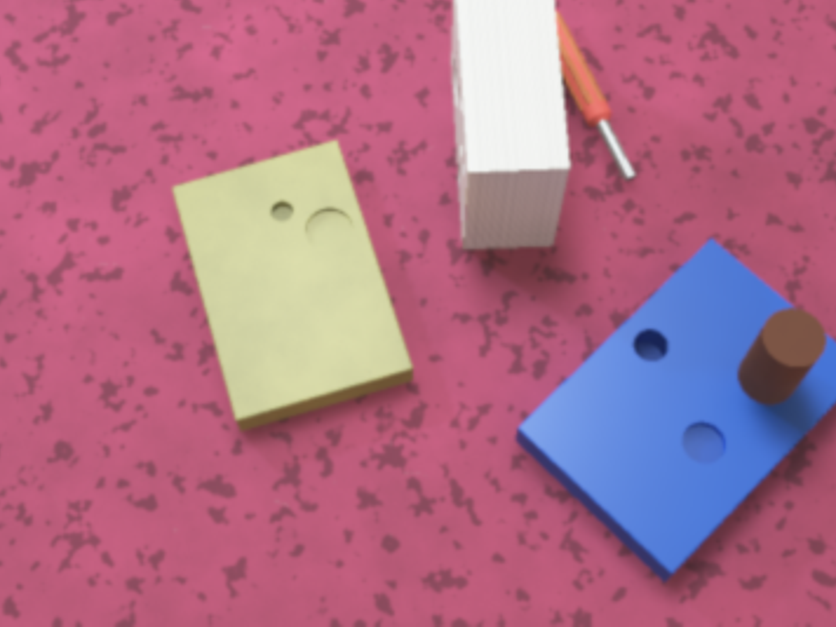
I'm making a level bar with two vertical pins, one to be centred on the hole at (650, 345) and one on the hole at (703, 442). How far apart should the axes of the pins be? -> roughly 50 millimetres
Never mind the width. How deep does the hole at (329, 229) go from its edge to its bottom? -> roughly 3 millimetres
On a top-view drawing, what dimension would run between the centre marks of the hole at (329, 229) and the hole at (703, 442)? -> roughly 201 millimetres
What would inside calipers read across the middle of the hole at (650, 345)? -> roughly 16 millimetres
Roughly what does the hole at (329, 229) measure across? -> roughly 23 millimetres
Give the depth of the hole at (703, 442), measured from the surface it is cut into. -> roughly 6 millimetres
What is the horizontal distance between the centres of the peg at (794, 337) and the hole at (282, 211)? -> roughly 240 millimetres
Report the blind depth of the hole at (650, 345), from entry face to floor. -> roughly 19 millimetres
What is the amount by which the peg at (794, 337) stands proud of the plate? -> roughly 55 millimetres
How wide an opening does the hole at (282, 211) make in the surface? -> roughly 11 millimetres
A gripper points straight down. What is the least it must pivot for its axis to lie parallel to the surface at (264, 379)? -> roughly 90°
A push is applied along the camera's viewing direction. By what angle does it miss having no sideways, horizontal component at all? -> roughly 20°
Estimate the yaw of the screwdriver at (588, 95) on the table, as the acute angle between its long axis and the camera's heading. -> roughly 22°
